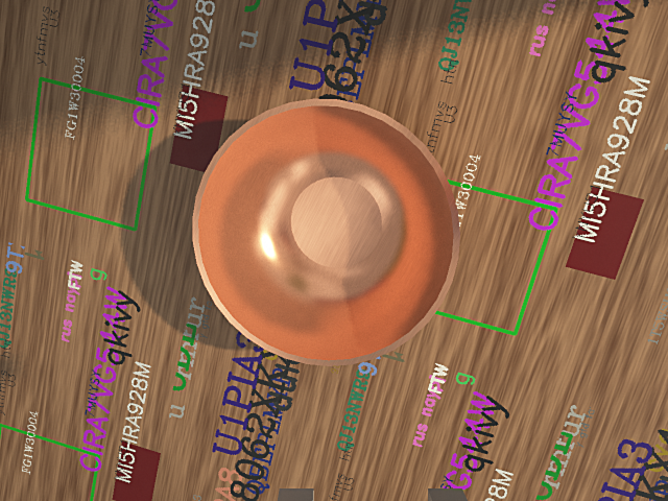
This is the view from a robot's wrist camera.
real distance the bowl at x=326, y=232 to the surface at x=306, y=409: 11 centimeters.
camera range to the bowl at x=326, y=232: 33 centimeters.
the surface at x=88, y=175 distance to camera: 35 centimeters.
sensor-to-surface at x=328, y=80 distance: 31 centimeters.
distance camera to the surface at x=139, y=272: 35 centimeters.
